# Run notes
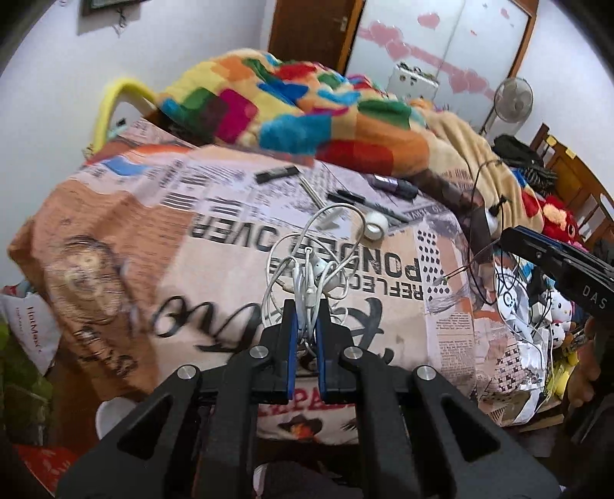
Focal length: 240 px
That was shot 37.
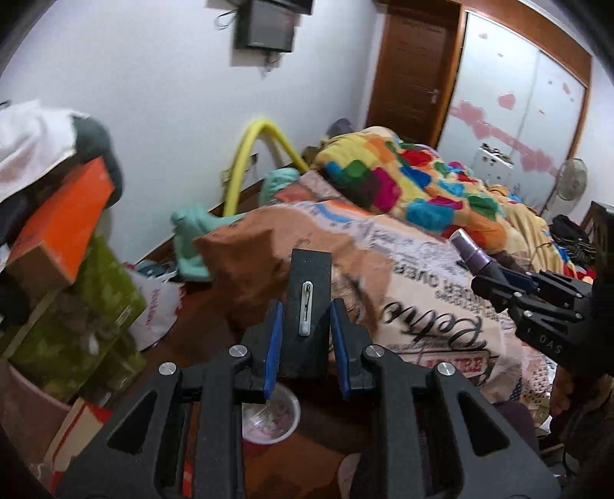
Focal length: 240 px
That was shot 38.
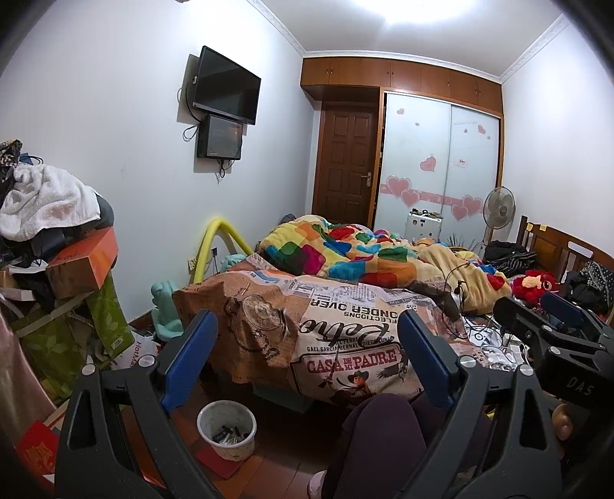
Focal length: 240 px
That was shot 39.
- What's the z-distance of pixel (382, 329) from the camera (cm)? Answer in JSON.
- {"result_cm": 64.0}
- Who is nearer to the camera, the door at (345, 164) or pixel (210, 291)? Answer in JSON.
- {"result": "pixel (210, 291)"}
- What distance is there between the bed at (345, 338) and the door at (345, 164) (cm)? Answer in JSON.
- {"result_cm": 291.0}
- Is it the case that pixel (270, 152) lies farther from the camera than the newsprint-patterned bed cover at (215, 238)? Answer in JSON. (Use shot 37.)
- {"result": true}
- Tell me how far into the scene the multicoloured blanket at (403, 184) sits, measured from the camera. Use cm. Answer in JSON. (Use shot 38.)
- {"result_cm": 83.5}
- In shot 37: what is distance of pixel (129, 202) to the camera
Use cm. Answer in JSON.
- {"result_cm": 27.9}
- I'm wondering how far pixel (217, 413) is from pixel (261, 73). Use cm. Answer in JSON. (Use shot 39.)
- {"result_cm": 236.9}
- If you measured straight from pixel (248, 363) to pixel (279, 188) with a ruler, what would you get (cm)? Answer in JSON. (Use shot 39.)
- {"result_cm": 217.1}
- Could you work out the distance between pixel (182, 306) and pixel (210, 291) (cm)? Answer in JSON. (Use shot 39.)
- {"result_cm": 12.6}
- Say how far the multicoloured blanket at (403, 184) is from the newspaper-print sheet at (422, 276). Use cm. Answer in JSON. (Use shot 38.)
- {"result_cm": 45.6}
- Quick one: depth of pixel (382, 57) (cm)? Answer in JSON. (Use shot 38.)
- {"result_cm": 205.6}
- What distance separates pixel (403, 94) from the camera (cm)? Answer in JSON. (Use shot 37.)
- {"result_cm": 135.1}
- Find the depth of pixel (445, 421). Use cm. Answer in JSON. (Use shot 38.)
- {"result_cm": 4.2}
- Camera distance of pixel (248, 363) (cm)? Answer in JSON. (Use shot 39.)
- {"result_cm": 60.4}
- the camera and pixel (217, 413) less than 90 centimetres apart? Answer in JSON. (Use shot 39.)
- {"result": true}
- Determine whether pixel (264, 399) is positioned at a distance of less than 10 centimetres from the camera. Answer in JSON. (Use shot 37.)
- {"result": true}
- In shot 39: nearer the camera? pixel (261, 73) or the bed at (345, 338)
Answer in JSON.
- {"result": "bed at (345, 338)"}
